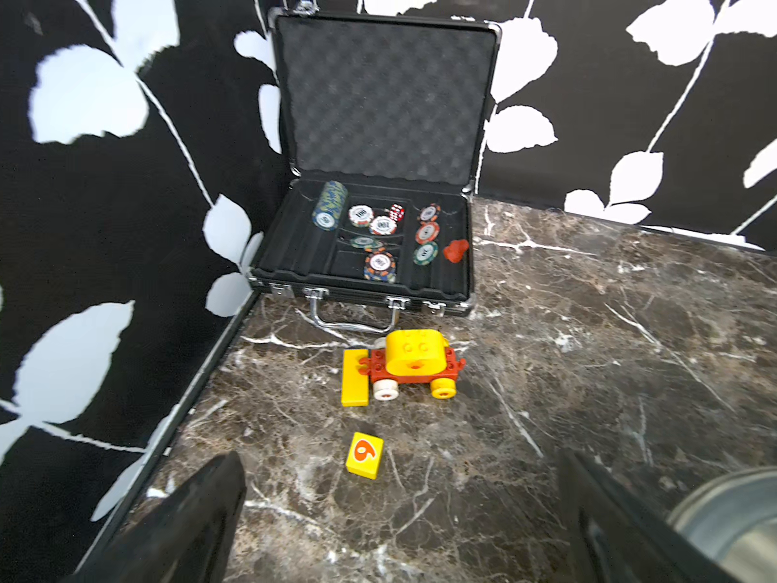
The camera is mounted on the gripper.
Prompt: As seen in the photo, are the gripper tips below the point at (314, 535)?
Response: No.

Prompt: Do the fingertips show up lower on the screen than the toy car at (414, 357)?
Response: Yes.

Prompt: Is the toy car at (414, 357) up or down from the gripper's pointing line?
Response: In the gripper frame, pointing straight at the toy car at (414, 357) requires the gripper to move down.

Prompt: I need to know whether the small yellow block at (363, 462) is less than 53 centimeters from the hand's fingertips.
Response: Yes

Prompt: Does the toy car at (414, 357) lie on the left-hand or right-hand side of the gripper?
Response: Looks like right.

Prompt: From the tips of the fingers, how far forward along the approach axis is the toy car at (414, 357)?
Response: 19.7 centimeters more.

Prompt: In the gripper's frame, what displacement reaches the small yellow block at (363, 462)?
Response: Move the gripper 3.3 centimeters left, 18.7 centimeters down and 13.6 centimeters forward.

